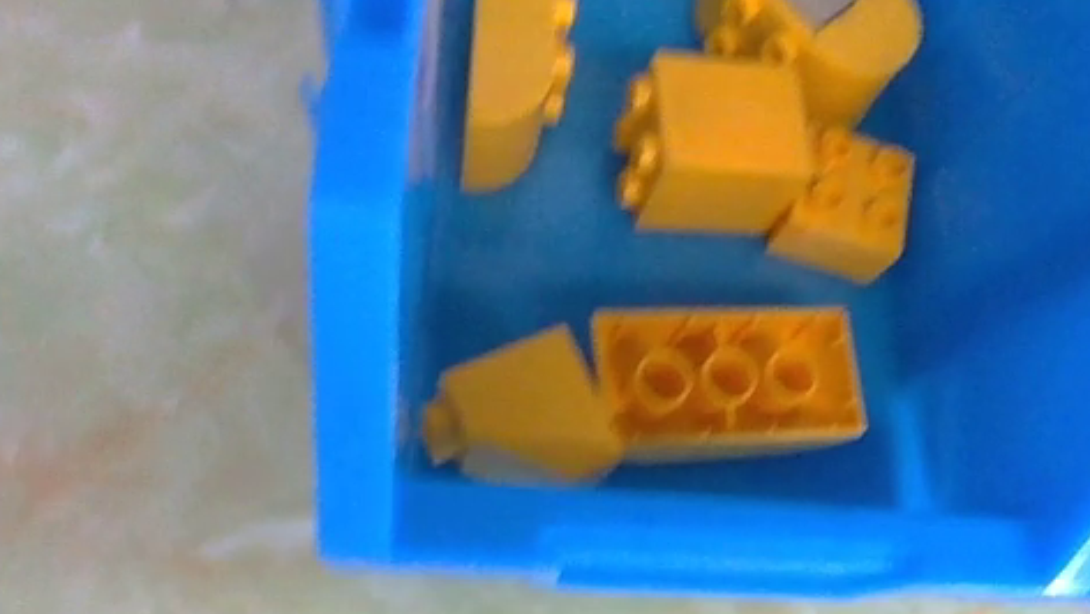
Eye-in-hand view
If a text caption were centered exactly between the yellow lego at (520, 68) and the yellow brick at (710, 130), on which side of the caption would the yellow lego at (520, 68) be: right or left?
left
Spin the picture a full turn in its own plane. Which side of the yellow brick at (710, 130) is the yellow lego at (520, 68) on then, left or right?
left
